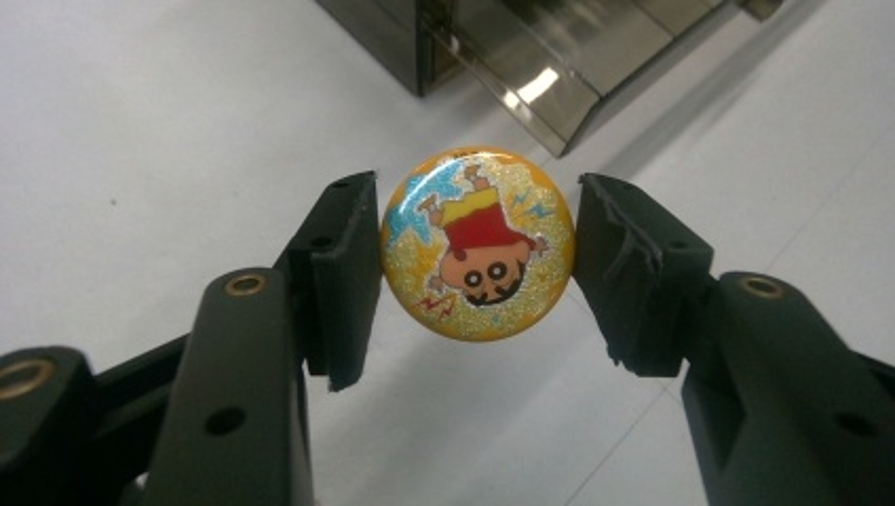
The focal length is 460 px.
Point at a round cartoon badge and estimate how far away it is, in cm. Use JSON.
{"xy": [475, 222], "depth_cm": 9.4}
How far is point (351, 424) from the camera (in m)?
0.15
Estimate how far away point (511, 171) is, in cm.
9.5
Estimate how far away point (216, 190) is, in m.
0.18
